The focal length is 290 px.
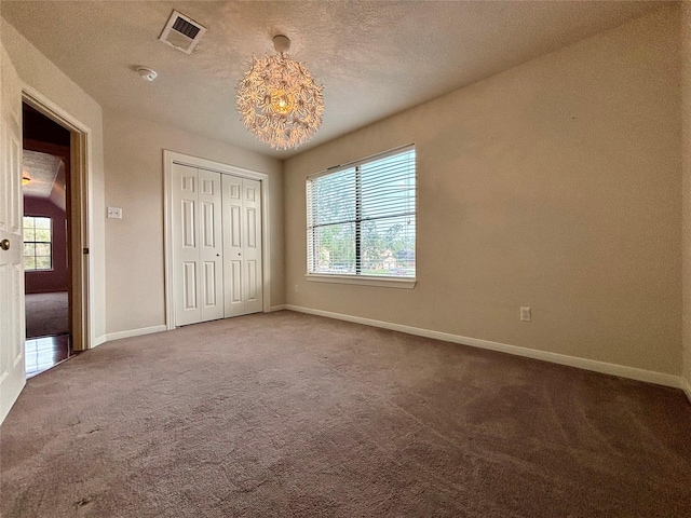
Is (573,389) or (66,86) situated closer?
(573,389)

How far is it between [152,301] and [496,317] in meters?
3.92

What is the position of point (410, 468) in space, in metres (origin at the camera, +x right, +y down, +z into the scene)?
(0.28, 0.89, 1.22)

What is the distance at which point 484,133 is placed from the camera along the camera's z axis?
2797 mm

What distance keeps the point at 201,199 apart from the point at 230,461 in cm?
362

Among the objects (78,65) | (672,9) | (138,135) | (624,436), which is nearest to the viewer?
(624,436)

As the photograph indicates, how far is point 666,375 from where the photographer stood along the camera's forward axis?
1983 millimetres

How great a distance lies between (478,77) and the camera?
2.74 metres

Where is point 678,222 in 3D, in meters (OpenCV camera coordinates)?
(2.25, -0.24, 1.94)

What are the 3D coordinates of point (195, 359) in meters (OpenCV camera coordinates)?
(-1.35, 0.91, 2.59)

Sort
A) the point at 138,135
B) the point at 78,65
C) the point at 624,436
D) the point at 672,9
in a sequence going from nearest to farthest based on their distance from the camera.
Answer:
the point at 624,436 → the point at 672,9 → the point at 78,65 → the point at 138,135

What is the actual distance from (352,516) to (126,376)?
2.13m

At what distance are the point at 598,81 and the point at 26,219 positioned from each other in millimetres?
12508

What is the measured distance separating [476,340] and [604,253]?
4.20ft

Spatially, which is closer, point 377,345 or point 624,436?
point 624,436

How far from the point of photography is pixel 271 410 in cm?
170

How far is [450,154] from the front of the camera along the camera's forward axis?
120 inches

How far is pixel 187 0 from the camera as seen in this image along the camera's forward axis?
6.07ft

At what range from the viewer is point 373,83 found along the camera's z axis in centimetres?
280

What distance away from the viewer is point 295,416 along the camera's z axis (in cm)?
164

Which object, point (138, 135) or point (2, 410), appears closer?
point (2, 410)

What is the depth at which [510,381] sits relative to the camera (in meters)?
2.08

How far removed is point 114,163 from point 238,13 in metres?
2.42
